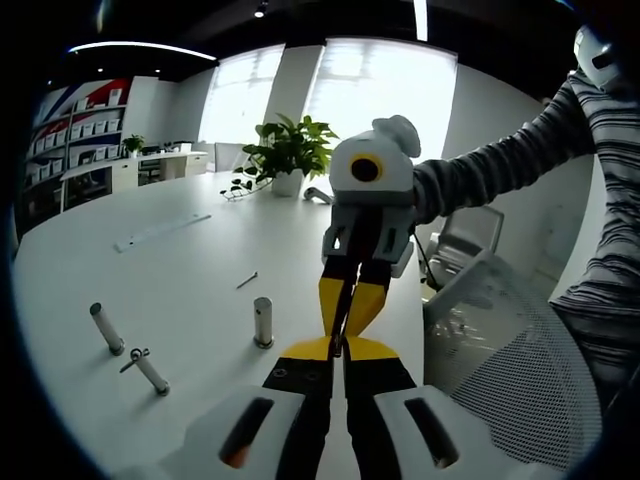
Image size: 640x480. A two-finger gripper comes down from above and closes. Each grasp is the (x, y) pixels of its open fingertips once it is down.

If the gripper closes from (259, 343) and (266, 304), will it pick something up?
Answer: Yes

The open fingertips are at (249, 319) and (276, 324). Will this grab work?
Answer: Yes

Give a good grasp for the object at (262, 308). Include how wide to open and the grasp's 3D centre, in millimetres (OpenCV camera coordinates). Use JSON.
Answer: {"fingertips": [[235, 316], [291, 329]], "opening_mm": 65, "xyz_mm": [-78, 87, 214]}

